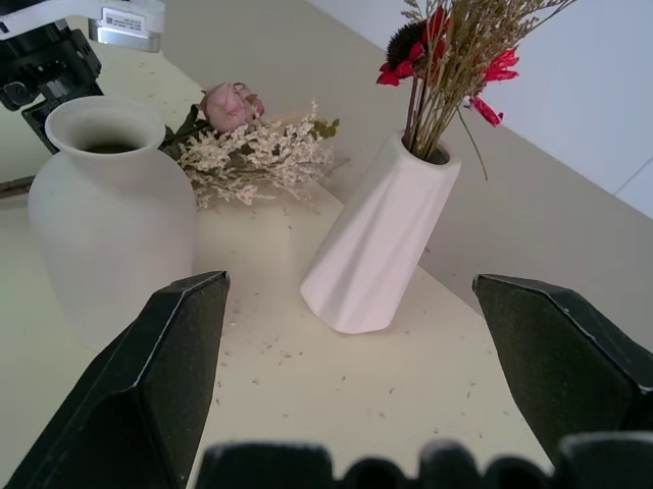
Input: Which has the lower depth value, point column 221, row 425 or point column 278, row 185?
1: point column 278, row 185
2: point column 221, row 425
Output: 2
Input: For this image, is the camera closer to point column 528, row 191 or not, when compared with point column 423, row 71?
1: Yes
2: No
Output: 2
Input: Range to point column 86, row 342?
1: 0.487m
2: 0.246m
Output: 2
